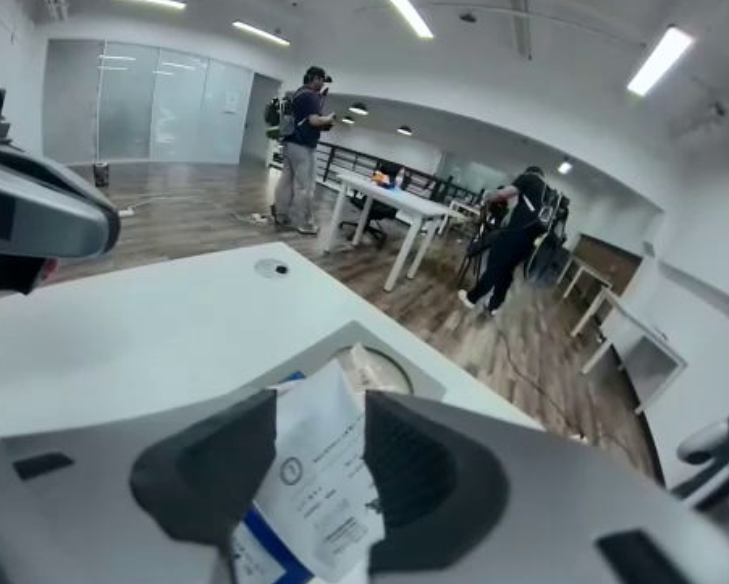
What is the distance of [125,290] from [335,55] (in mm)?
6063

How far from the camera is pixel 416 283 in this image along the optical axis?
2396mm

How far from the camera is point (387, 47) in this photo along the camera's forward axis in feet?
10.833

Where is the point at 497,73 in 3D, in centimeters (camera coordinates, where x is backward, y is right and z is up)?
(-278.8, 219.6, 323.0)

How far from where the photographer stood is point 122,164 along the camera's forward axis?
2710 millimetres

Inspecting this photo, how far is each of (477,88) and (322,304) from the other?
4.550m

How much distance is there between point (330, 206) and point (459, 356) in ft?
9.910

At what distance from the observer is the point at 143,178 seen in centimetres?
244.5

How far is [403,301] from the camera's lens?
204.8cm

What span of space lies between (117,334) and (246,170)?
17.613 feet

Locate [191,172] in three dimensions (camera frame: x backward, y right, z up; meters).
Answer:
(-3.325, -3.007, 2.118)

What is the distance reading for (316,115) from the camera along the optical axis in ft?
6.314

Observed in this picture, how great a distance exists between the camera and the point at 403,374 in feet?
0.740

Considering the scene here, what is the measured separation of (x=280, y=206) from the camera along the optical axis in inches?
97.71

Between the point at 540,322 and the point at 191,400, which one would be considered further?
the point at 540,322

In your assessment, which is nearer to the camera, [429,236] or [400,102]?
[429,236]

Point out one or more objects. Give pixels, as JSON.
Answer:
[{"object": "white packet", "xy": [320, 490]}]

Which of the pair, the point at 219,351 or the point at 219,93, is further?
the point at 219,93
